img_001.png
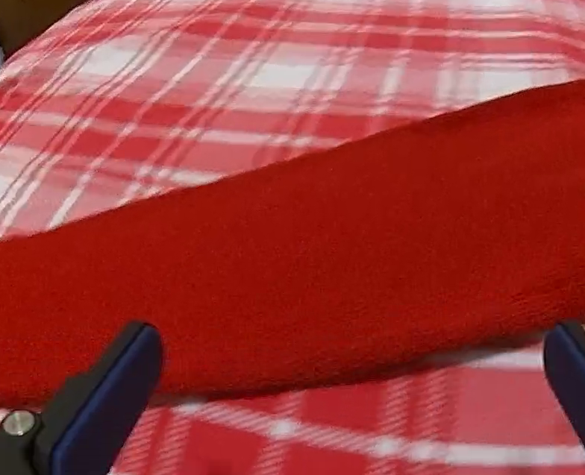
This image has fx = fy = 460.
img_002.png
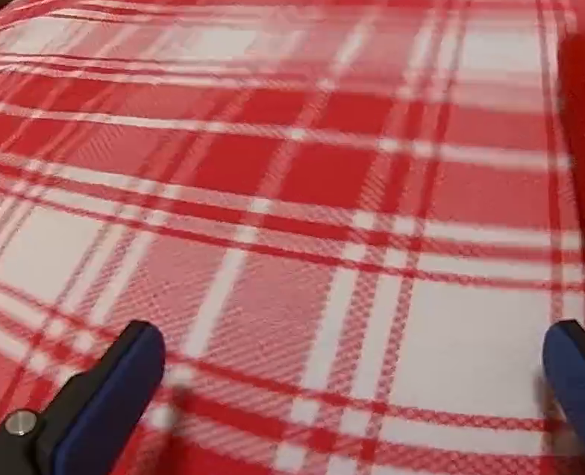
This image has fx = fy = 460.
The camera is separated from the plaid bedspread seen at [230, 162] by 18.8 cm.
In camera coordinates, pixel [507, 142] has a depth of 17.1 cm.
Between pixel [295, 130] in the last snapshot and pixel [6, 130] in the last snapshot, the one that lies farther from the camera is pixel [6, 130] in the last snapshot.
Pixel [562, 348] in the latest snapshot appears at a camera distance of 9.4 cm.
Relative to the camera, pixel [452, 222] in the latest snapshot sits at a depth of 15.2 cm.
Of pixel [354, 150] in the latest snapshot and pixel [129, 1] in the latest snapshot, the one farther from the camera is pixel [129, 1] in the latest snapshot.
